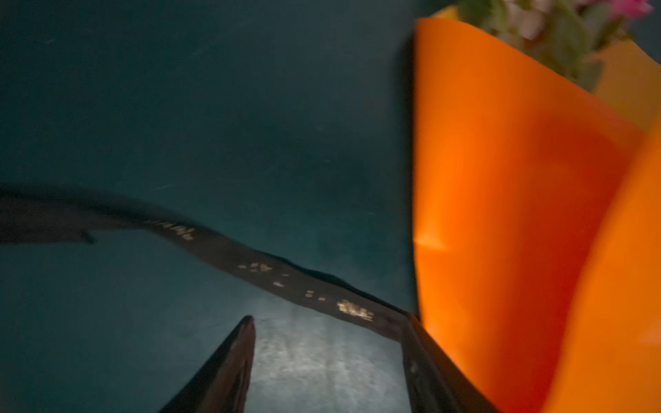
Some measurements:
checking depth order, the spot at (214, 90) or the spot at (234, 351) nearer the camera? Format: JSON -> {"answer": "spot at (234, 351)"}
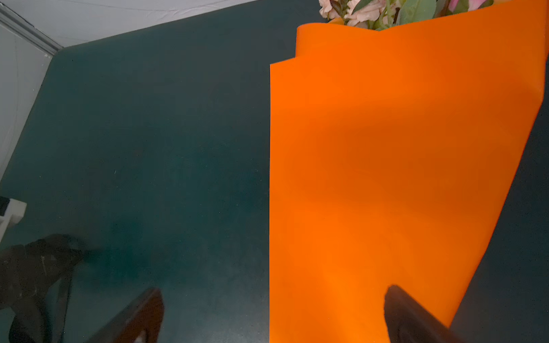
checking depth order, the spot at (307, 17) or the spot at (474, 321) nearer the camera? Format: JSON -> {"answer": "spot at (474, 321)"}
